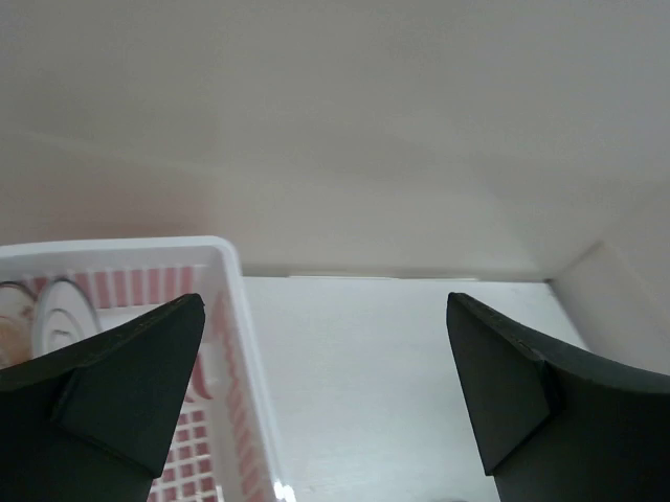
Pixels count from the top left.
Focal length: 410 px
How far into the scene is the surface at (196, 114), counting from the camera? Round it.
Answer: That's 18in.
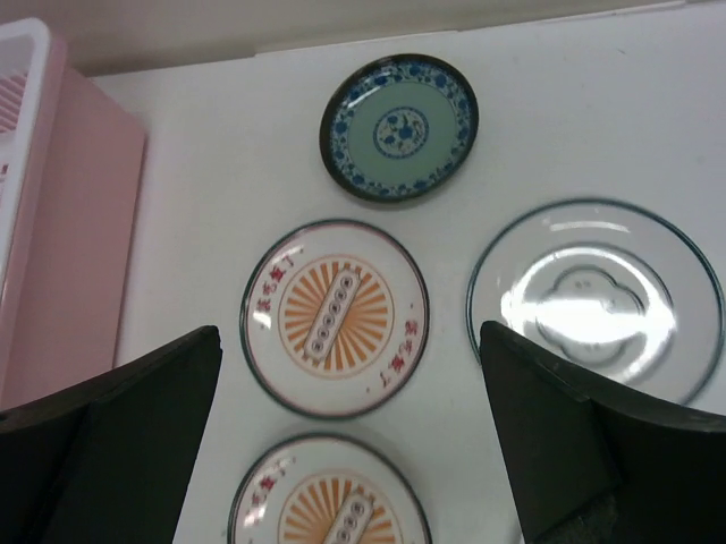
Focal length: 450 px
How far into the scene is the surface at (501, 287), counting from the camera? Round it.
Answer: That's 15in.
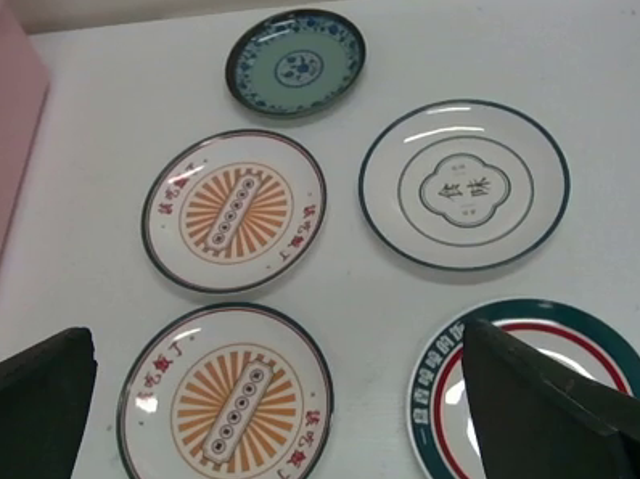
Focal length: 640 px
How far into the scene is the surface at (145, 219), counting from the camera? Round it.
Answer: That's 24in.
